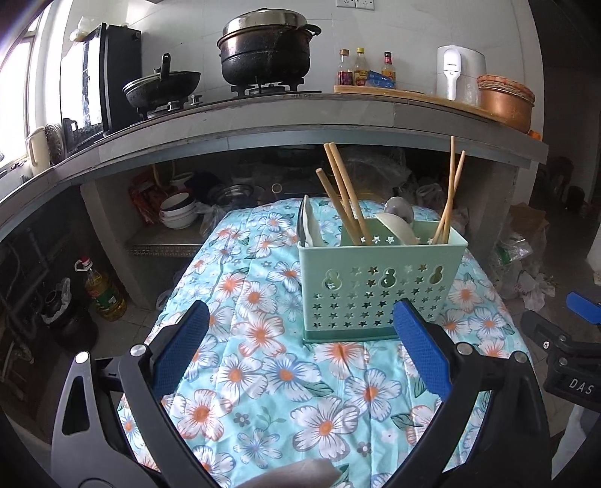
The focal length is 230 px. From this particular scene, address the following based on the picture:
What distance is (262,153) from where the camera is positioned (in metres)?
0.91

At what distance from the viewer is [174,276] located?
3.392ft

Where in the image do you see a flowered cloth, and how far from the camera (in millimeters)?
(263, 375), 228 millimeters

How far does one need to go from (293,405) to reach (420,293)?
0.617 ft

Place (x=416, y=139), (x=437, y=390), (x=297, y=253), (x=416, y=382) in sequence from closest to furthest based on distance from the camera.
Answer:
1. (x=437, y=390)
2. (x=416, y=382)
3. (x=297, y=253)
4. (x=416, y=139)

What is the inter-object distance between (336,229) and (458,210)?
557 mm

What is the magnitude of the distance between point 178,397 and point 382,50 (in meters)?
1.25

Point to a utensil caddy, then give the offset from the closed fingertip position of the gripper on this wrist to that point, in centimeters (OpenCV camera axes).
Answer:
(381,280), offset (8.2, 0.8, 9.4)

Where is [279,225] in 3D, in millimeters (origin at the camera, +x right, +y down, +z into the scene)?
(-48, -27, 483)

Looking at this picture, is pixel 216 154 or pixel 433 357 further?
pixel 216 154

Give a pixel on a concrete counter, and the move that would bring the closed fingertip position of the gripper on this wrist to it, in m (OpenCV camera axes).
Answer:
(301, 113), offset (-0.002, -0.291, 0.291)

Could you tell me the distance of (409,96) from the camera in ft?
1.27

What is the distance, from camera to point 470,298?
0.963ft

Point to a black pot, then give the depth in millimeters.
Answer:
[265,53], 449 millimeters

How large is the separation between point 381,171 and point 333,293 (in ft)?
1.59

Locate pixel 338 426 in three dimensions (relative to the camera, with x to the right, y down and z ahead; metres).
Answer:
(0.037, 0.194, 0.177)

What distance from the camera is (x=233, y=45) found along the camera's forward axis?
445 millimetres

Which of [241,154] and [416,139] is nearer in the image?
[416,139]

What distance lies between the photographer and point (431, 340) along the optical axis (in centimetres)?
7.4

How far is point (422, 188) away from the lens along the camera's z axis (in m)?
0.75

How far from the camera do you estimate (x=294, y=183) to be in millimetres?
835
